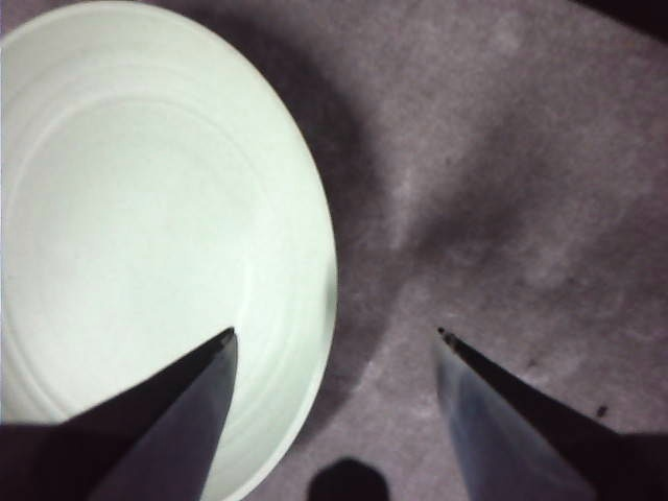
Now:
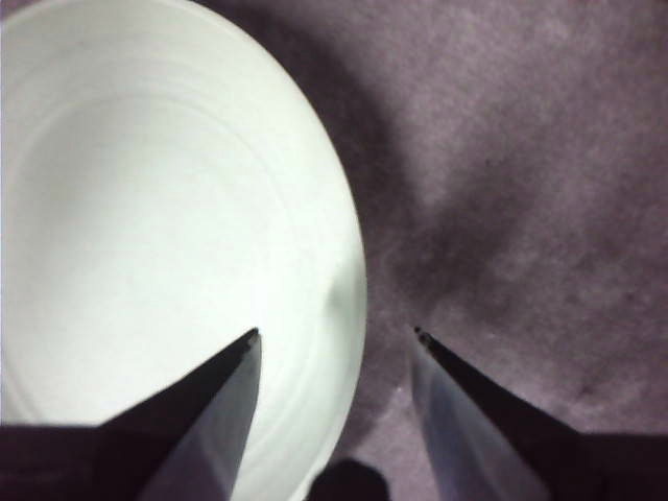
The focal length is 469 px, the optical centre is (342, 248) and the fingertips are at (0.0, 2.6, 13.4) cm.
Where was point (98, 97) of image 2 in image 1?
[100, 100]
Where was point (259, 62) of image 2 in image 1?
[244, 71]
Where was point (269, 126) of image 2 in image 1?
[254, 128]
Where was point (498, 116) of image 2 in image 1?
[456, 119]
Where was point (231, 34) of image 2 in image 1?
[218, 46]
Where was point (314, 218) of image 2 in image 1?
[294, 211]
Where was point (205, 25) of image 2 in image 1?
[195, 37]
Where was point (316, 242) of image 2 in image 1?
[296, 233]
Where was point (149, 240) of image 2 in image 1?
[147, 230]
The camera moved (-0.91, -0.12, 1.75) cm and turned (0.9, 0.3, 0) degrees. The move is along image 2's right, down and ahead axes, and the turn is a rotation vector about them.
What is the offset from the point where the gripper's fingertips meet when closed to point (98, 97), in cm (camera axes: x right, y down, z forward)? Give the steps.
In image 1: (100, 100)
Lens distortion: small
Corrected for the turn = (100, 100) rotated by (-0.9, -0.3, 0) degrees = (98, 108)
Shift in y = 108 - 97 = 11 px
Pixels from centre = 108 - 248 = -140 px
Depth = (focal length × move down - pixels from centre × move ahead) / shift = (469 × (-0.12) - (-140) × 1.75) / 11 = (-56.28 - (-245)) / 11 = 188.72 / 11 = 17.2 cm
Right of the camera = (x - centre x) × depth / focal length = (98 - 342) × 17.2 / 469 = -8.9 cm
Down from the camera = (y - centre y) × depth / focal length = (97 - 248) × 17.2 / 469 = -5.5 cm
Offset = (right, down, depth) - fingertips = (-8.9, -5.5, 17.2) - (0.0, 2.6, 13.4) = (-8.9, -8.1, 3.8) cm
Is that point where the fingertips would close? no
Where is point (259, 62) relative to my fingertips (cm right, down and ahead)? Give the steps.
In image 1: (244, 71)
Lens distortion: small
Corrected for the turn = (244, 71) rotated by (-0.9, -0.3, 0) degrees = (242, 79)
Shift in x = 242 - 259 = -17 px
Pixels from centre = 242 - 342 = -100 px
Depth = (focal length × move right - pixels from centre × move ahead) / shift = (469 × (-0.91) - (-100) × 1.75) / (-17) = (-426.79 - (-175)) / (-17) = -251.79 / (-17) = 14.8 cm
Right of the camera = (x - centre x) × depth / focal length = (259 - 342) × 14.8 / 469 = -2.6 cm
Down from the camera = (y - centre y) × depth / focal length = (62 - 248) × 14.8 / 469 = -5.9 cm
Offset = (right, down, depth) - fingertips = (-2.6, -5.9, 14.8) - (0.0, 2.6, 13.4) = (-2.6, -8.5, 1.4) cm
Is that point where the fingertips would close? no
